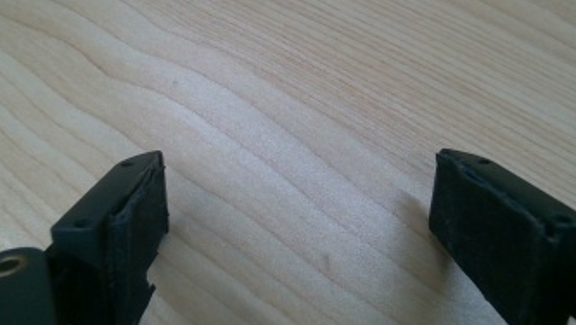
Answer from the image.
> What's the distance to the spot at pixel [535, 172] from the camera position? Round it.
12 cm from the camera.
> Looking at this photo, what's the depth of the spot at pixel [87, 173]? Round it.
Estimated at 11 cm.
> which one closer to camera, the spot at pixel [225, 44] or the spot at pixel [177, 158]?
the spot at pixel [177, 158]
